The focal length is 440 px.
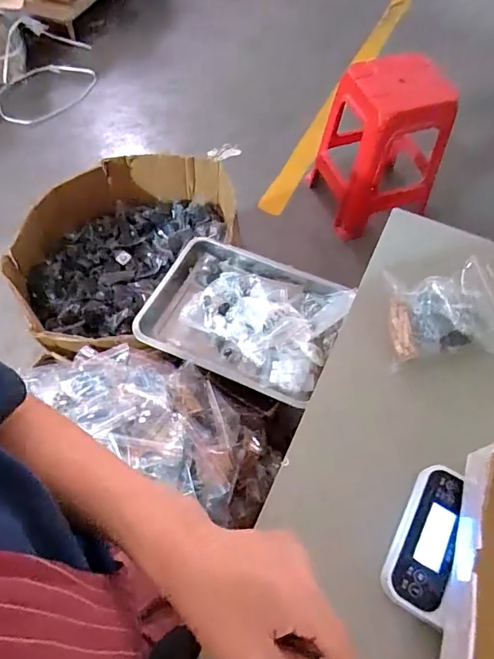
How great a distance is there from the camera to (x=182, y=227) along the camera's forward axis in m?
1.295

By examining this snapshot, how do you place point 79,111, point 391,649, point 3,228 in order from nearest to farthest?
point 391,649 → point 3,228 → point 79,111

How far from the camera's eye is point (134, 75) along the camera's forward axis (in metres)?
2.288

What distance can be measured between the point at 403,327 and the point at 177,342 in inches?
18.84

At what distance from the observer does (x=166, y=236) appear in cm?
129.4

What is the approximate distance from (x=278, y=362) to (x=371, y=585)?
0.423m

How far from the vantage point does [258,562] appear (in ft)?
0.857

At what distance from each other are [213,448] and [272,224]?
1.273 metres

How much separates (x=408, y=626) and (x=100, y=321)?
943 mm

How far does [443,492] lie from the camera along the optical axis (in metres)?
0.466

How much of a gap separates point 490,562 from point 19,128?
8.670 feet

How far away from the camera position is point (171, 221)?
1.306m

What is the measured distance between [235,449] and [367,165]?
1263mm

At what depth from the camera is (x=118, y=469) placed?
31.5cm

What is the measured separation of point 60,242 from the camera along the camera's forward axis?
129.3 cm

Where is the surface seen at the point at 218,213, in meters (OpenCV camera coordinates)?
(-0.084, -0.341, 1.295)

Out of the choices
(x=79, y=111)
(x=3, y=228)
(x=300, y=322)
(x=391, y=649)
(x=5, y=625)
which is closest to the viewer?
(x=5, y=625)

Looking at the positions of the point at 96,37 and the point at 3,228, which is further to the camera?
the point at 96,37

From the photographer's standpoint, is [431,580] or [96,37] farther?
[96,37]

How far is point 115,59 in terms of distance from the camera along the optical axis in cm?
239.8

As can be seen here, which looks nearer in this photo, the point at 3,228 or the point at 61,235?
the point at 61,235

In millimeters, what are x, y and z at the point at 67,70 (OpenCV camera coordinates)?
(-918, -1321, 2250)

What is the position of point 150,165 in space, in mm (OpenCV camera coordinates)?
(-269, -460, 1234)
